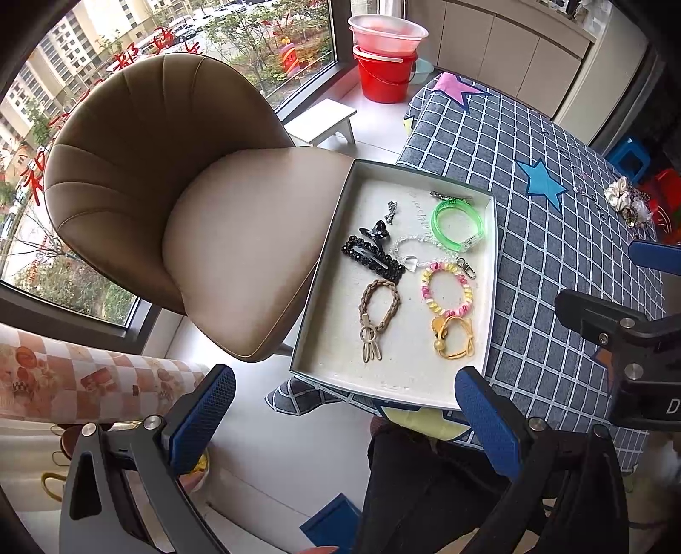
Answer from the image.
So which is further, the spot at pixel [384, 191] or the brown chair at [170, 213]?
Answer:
brown chair at [170, 213]
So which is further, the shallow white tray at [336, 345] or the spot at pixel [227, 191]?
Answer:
spot at pixel [227, 191]
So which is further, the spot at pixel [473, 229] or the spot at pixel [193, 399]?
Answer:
spot at pixel [473, 229]
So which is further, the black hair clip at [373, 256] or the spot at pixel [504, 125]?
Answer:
spot at pixel [504, 125]
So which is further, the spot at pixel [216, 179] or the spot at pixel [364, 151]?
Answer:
spot at pixel [364, 151]
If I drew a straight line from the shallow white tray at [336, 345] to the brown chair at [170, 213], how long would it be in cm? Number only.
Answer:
55.1
